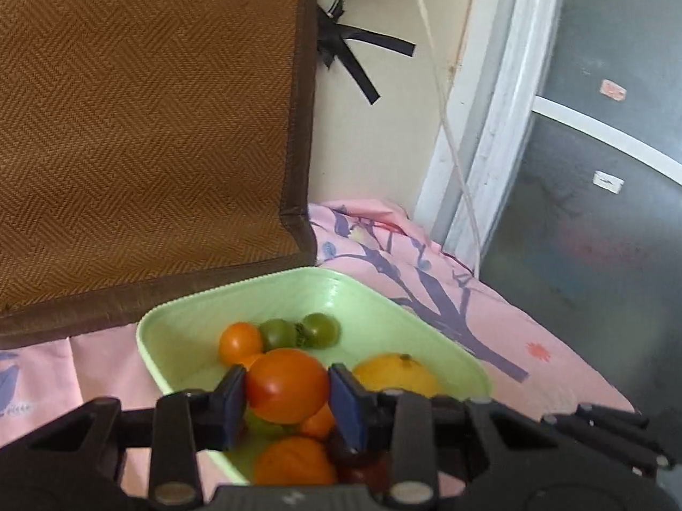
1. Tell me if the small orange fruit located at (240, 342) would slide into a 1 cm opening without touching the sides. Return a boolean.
False
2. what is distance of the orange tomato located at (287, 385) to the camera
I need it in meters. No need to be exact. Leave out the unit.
0.14
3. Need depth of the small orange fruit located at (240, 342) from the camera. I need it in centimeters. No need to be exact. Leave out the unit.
25
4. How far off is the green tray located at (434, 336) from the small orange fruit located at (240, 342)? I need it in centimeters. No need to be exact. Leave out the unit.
13
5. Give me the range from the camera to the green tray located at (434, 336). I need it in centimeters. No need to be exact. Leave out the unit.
26
